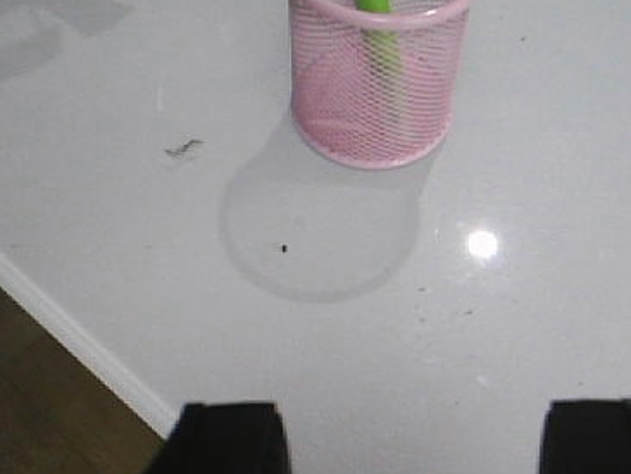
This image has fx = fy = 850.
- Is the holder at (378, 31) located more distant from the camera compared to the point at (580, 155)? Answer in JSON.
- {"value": false}
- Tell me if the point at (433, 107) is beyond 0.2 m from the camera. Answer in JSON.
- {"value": true}
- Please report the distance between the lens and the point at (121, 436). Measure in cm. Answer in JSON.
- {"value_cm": 113.6}
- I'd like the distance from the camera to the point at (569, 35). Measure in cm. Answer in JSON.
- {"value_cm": 46.2}
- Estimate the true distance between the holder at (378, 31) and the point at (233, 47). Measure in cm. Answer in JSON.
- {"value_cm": 14.2}
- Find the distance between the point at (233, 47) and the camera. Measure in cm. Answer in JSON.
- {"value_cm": 45.6}
